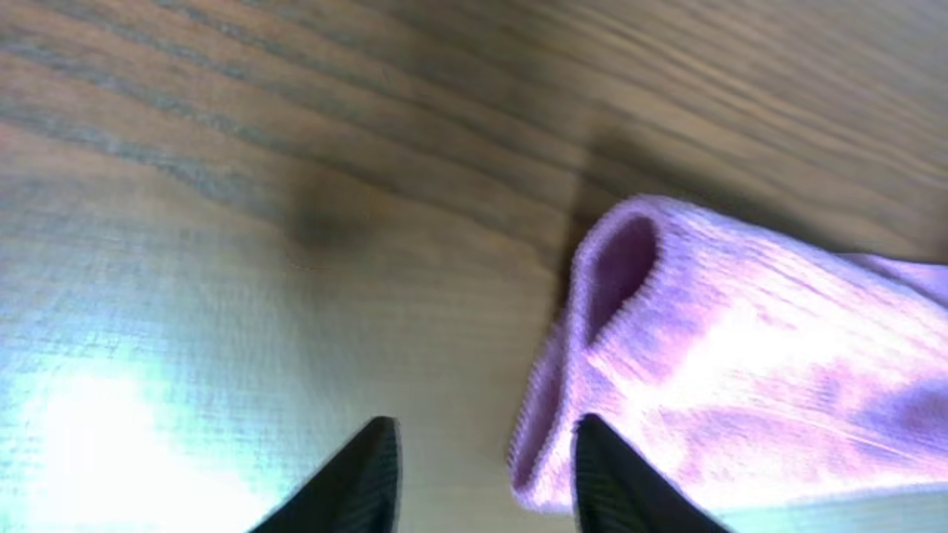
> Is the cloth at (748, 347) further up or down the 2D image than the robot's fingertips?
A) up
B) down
A
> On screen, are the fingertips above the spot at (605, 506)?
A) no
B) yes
B
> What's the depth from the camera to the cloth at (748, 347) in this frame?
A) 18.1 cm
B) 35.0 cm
A
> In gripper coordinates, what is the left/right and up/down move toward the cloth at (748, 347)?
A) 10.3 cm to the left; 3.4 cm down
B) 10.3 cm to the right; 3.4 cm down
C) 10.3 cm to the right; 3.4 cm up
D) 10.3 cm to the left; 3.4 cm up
B
